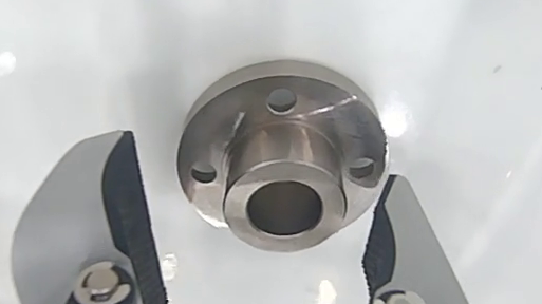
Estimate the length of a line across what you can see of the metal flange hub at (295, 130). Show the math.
True size: about 4.9 cm
Edges: (240, 240), (327, 67)
Size in pixels = sqrt((327 - 240)^2 + (240 - 67)^2) = 194 px
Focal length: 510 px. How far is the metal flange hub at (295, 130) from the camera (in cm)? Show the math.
Distance from the camera = focal length * true size / size in pixels = 510 * 4.9 / 194 = 12.9 cm
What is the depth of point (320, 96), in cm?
12.2
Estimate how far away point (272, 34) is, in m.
0.120
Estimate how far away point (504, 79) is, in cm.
12.8
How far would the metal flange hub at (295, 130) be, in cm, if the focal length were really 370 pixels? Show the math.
Distance from the camera = focal length * true size / size in pixels = 370 * 4.9 / 194 = 9.3 cm
